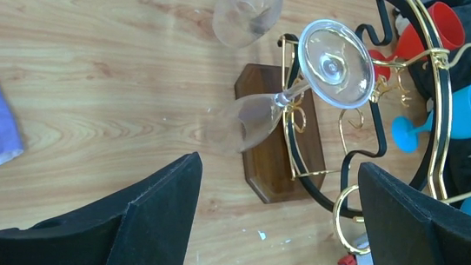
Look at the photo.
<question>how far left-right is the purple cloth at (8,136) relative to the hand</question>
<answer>Best guess: 27.7 centimetres to the left.</answer>
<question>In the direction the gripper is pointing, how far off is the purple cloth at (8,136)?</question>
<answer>12.0 centimetres forward.</answer>
